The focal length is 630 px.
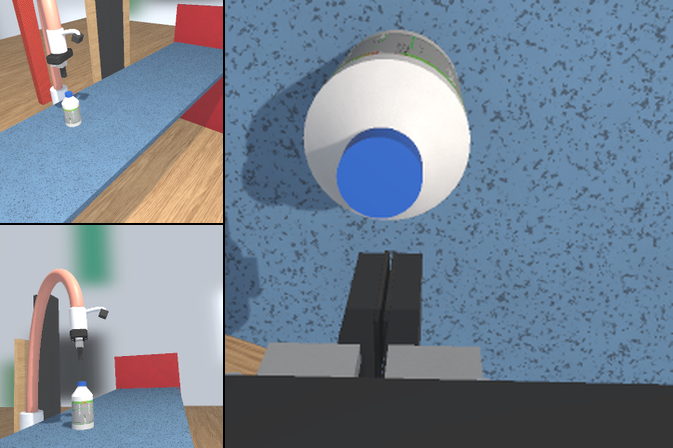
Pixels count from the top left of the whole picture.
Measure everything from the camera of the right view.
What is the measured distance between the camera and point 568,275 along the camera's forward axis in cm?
39.5

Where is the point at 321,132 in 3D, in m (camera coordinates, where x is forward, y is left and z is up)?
(0.242, 0.050, 0.036)

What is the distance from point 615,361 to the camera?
1.384 ft

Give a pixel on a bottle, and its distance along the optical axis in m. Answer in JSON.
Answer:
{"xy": [389, 127], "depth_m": 0.227}

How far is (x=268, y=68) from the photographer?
337 mm

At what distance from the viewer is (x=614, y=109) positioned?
13.90 inches

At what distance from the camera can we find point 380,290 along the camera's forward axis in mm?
134

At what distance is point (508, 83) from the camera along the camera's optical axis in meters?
0.34

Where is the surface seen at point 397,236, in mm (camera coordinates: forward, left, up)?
(380, 32, -8)

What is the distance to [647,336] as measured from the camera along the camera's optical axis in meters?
0.41

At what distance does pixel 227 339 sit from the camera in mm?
1221
